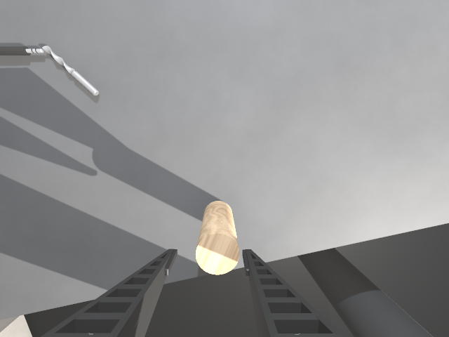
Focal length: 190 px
In camera coordinates, the plug has a depth of 17.3 centimetres.
Only counting the approach direction, the drill bit is forward of the fingertip plane by 5.3 centimetres.
Measured from the fingertips, the cylinder is 2.0 centimetres away.
